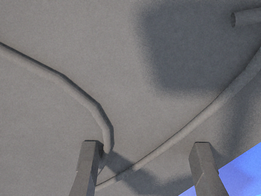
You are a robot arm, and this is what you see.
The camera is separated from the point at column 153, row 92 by 0.09m.
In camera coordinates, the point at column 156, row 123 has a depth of 0.11m.
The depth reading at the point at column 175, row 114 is 0.11m.
